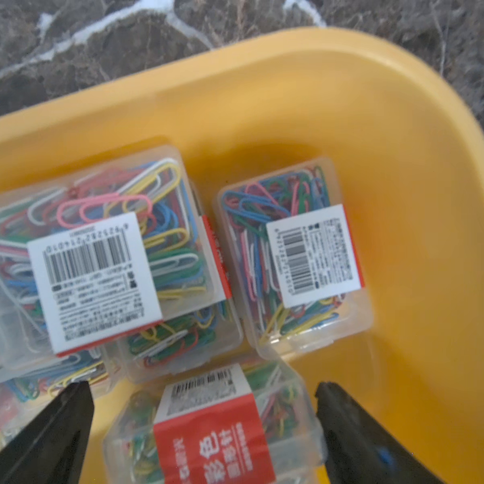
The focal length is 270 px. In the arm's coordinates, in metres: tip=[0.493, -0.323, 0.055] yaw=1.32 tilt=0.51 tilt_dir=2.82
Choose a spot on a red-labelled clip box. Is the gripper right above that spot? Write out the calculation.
Red-labelled clip box: pixel (216, 431)
Spot straight below the gripper: (202, 395)
Offset right in the image ≈ 0.003 m
Offset up in the image ≈ 0.004 m
Image right, in the arm's axes = (cos(yaw), sin(yaw)) = (cos(1.32), sin(1.32)) = (0.248, 0.969)
Image up, in the arm's axes = (-sin(yaw), cos(yaw)) = (-0.969, 0.248)
Move = offset right × image right + offset up × image up = 0.003 × (0.248, 0.969) + 0.004 × (-0.969, 0.248) = (-0.003, 0.004) m
New position = tip + move = (0.493, -0.323) + (-0.003, 0.004) = (0.490, -0.319) m
Length of the move = √((-0.003)² + 0.004²) = 0.005 m
Lined up (within 0.02 m)? 0.005 < 0.02, so yes
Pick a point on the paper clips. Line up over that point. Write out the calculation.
Paper clips: pixel (103, 268)
Spot straight below the gripper: (202, 395)
Offset right in the image ≈ -0.028 m
Offset up in the image ≈ 0.042 m
Image right, in the arm's axes = (cos(yaw), sin(yaw)) = (cos(1.32), sin(1.32)) = (0.248, 0.969)
Image up, in the arm's axes = (-sin(yaw), cos(yaw)) = (-0.969, 0.248)
Move = offset right × image right + offset up × image up = -0.028 × (0.248, 0.969) + 0.042 × (-0.969, 0.248) = (-0.048, -0.017) m
New position = tip + move = (0.493, -0.323) + (-0.048, -0.017) = (0.445, -0.340) m
Length of the move = √((-0.048)² + (-0.017)²) = 0.051 m
Lined up before the move (within 0.02 m)? 0.051 ≥ 0.02, so no
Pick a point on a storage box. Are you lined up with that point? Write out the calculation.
Storage box: pixel (447, 251)
Spot straight below the gripper: (202, 395)
Offset right in the image ≈ 0.077 m
Offset up in the image ≈ 0.046 m
Image right, in the arm's axes = (cos(yaw), sin(yaw)) = (cos(1.32), sin(1.32)) = (0.248, 0.969)
Image up, in the arm's axes = (-sin(yaw), cos(yaw)) = (-0.969, 0.248)
Move = offset right × image right + offset up × image up = 0.077 × (0.248, 0.969) + 0.046 × (-0.969, 0.248) = (-0.025, 0.086) m
New position = tip + move = (0.493, -0.323) + (-0.025, 0.086) = (0.468, -0.237) m
Length of the move = √((-0.025)² + 0.086²) = 0.090 m
Lined up (within 0.02 m)? 0.090 ≥ 0.02, so no
